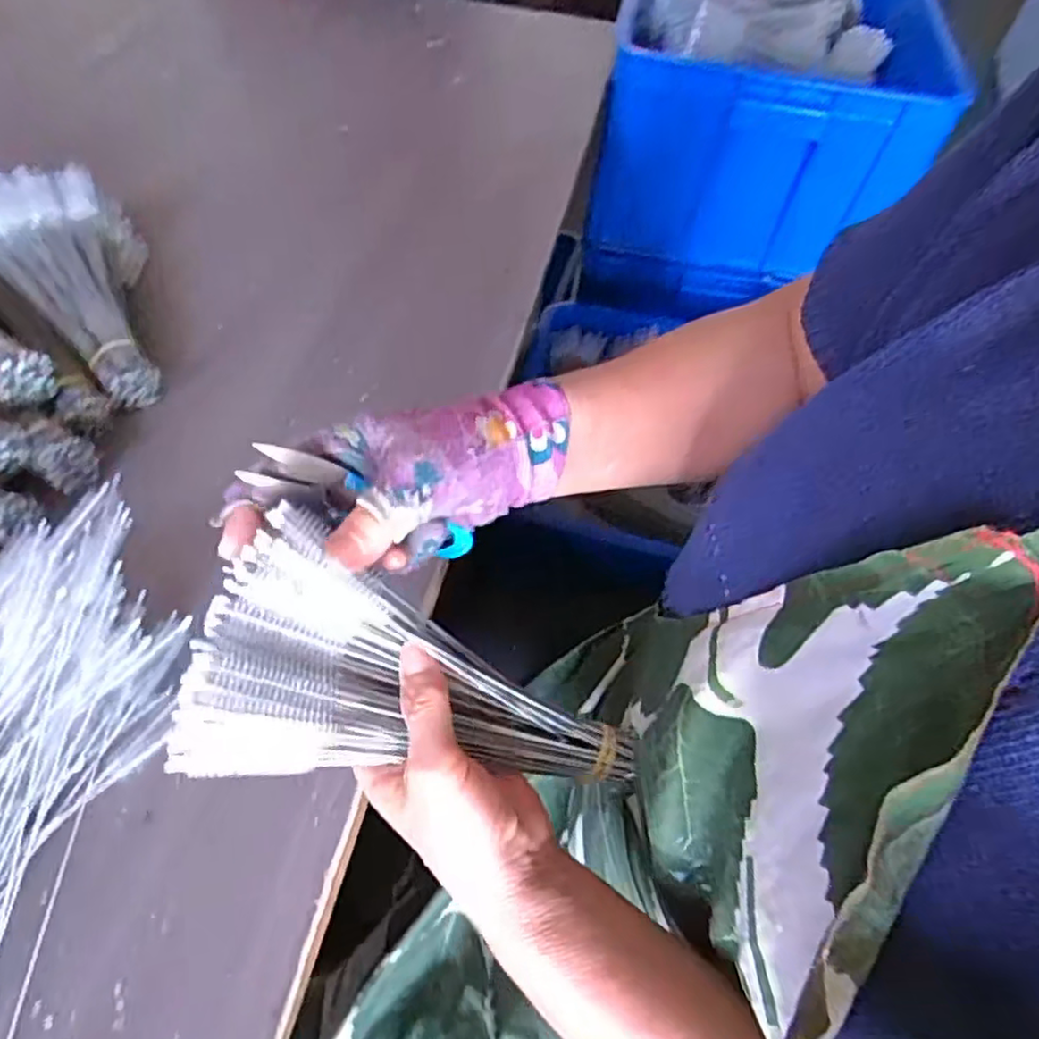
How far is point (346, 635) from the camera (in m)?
0.298
